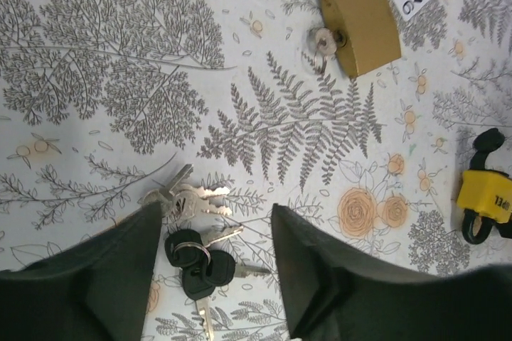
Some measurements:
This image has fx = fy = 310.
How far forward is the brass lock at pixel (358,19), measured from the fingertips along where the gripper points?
Roughly 14.6 centimeters.
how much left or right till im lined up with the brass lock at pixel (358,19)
Right 10.2 centimeters.
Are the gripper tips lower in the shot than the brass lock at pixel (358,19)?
Yes.
